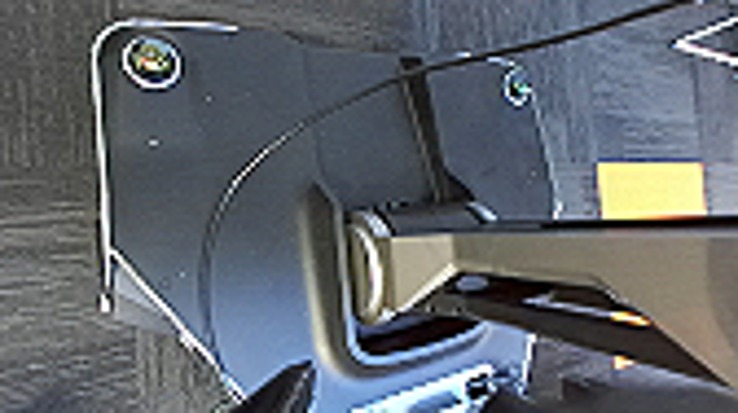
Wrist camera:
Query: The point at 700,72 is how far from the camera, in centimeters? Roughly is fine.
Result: Around 151 cm.
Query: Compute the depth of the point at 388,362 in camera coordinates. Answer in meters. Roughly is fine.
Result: I'd estimate 0.44 m.
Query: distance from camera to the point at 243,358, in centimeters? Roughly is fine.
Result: Maybe 40 cm.
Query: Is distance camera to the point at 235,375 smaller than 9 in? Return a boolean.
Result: false
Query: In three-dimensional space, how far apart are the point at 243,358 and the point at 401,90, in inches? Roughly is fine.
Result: Close to 17 in.
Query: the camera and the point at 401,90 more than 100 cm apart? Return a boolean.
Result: false
